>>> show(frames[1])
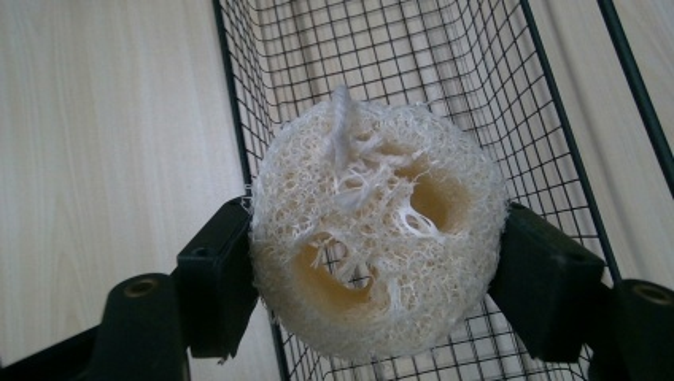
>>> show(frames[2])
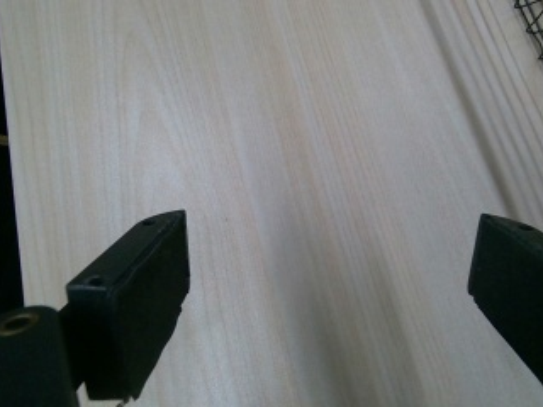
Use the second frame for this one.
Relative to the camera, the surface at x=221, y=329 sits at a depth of 15.1 cm.
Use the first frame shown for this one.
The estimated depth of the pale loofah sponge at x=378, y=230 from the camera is 6.7 cm.
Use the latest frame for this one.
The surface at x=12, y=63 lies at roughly 19.3 cm from the camera.
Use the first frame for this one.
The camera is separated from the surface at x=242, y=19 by 26.2 cm.
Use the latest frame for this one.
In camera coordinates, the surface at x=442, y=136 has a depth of 15.3 cm.
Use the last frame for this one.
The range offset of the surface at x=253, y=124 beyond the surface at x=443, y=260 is 2.4 cm.
